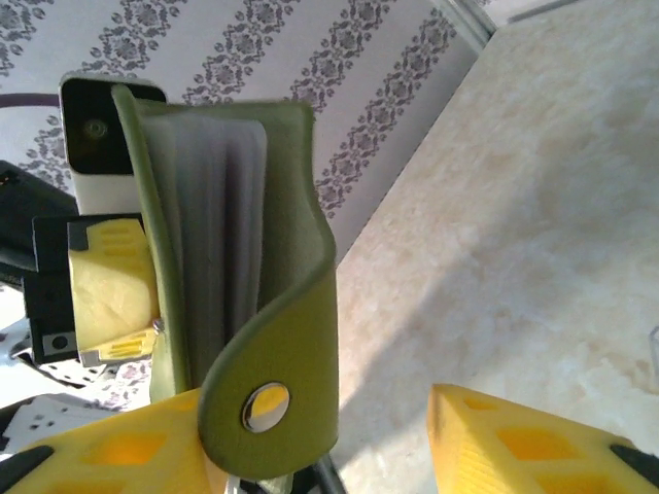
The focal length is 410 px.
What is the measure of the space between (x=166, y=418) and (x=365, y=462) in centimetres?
43.9

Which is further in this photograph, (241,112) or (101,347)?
(101,347)

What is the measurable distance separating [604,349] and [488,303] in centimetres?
12.6

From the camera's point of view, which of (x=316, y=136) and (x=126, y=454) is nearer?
(x=126, y=454)

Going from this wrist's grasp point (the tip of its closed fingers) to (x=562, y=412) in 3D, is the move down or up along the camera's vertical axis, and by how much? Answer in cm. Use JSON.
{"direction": "down", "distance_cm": 9.2}

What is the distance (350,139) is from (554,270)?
470 millimetres

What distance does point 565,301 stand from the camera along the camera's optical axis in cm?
36.2

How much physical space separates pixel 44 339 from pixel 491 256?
422 mm

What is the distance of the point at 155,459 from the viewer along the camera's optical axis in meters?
0.061

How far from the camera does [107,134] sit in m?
0.178

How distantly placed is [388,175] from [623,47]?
16.30 inches

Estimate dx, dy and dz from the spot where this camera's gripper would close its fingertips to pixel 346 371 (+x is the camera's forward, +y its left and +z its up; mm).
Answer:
(472, -23, -132)

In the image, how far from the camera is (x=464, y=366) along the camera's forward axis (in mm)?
413

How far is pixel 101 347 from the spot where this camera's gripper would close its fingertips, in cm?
8.5

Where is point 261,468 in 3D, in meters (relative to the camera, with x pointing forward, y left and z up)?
(0.083, 0.014, -0.045)

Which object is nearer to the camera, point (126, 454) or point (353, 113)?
point (126, 454)

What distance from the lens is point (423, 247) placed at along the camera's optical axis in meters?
0.572

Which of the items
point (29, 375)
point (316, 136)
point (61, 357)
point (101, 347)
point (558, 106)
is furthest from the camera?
point (316, 136)

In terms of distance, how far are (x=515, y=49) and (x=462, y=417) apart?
723mm

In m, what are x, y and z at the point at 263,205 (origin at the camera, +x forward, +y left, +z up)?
(0.091, 0.015, 0.010)

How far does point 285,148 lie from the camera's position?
87 mm

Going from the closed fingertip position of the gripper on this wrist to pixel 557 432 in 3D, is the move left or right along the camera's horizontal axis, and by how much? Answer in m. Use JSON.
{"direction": "right", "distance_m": 0.038}

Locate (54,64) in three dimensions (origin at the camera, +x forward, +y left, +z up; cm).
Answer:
(58.1, 40.0, 27.2)

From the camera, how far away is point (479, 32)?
760 millimetres

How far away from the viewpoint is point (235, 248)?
3.55 inches

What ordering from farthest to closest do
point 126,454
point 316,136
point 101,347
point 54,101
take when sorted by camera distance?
point 316,136 → point 54,101 → point 101,347 → point 126,454

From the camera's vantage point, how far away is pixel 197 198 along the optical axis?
0.270 ft
